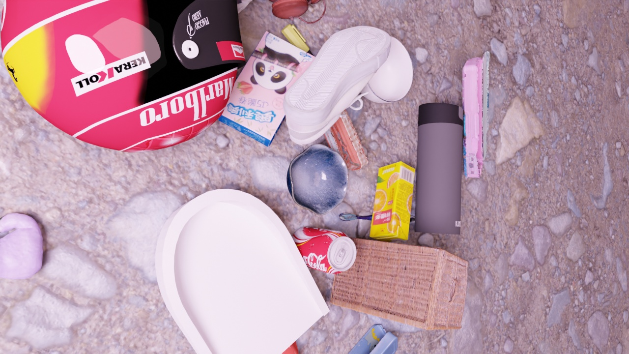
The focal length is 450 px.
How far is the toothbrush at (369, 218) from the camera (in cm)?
81.9
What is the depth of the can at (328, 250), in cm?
69.4
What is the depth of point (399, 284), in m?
0.666
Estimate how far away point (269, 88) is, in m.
0.650
